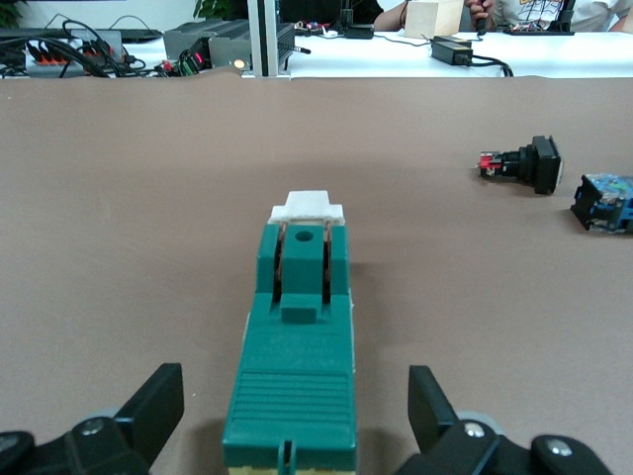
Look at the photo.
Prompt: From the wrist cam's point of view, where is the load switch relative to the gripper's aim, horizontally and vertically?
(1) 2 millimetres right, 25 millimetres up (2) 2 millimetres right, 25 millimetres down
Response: 1

